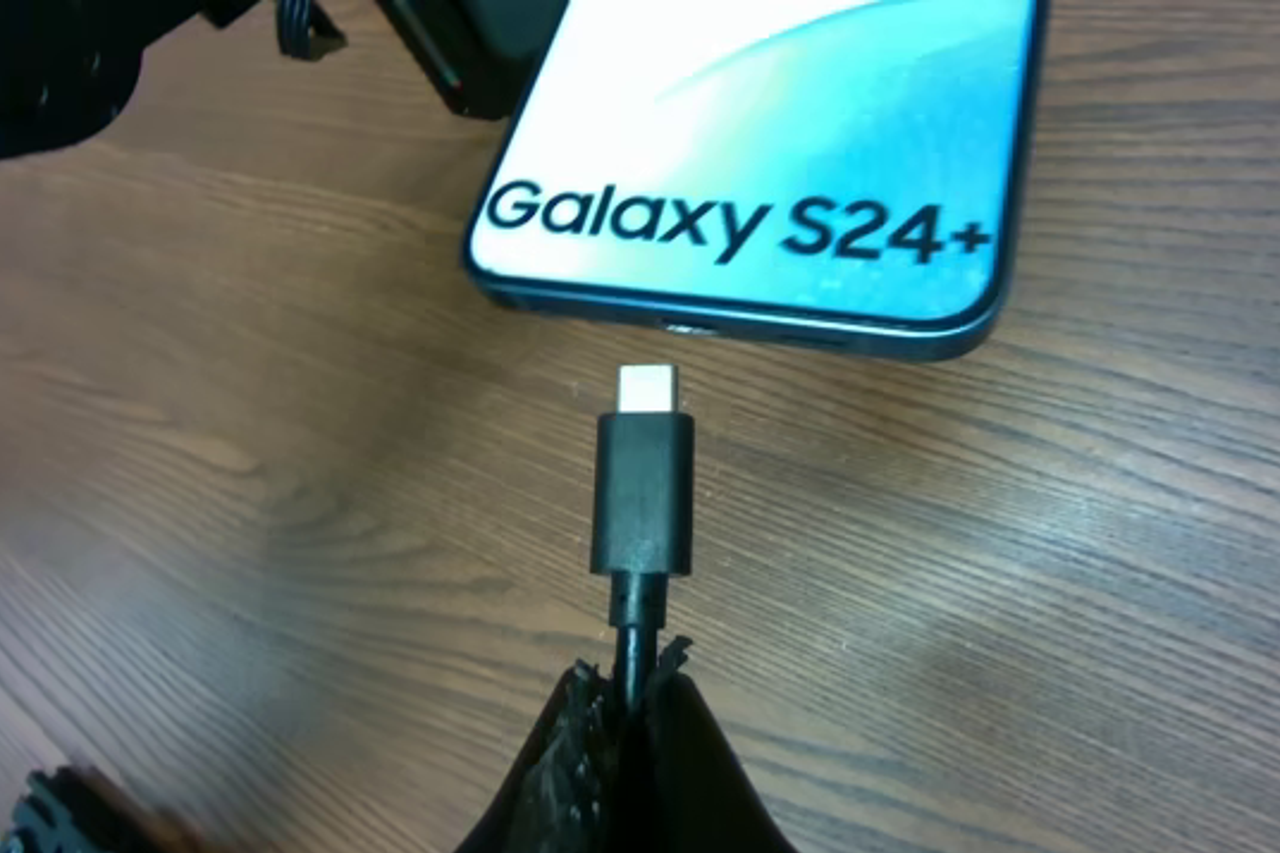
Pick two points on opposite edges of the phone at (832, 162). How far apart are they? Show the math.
Actual span ≈ 7.2 cm
Endpoints: (515, 125), (1020, 185)
Apparent span = sqrt((1020 - 515)^2 + (185 - 125)^2) = 509 px
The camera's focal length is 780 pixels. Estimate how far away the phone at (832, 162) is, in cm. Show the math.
Depth = focal length * actual span / apparent span = 780 * 7.2 / 509 = 11.0 cm
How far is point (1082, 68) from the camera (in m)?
0.299
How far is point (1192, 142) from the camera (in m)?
0.277
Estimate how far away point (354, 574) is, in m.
0.390
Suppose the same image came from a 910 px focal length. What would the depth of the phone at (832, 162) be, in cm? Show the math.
Depth = focal length * actual span / apparent span = 910 * 7.2 / 509 = 12.9 cm
